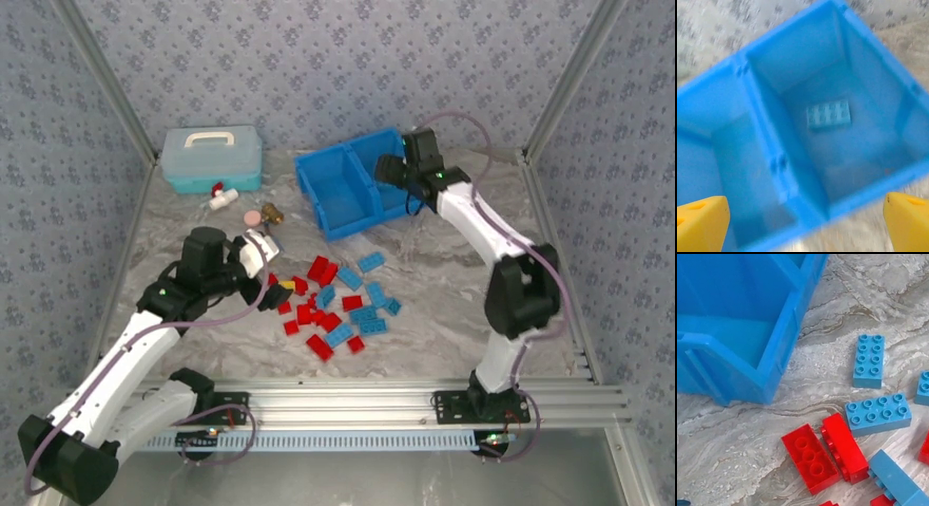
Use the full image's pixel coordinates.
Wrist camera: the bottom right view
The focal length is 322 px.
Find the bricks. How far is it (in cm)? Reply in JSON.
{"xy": [896, 486], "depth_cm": 26.0}
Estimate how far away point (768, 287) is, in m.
0.386
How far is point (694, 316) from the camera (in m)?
0.455
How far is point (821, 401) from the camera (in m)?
0.366
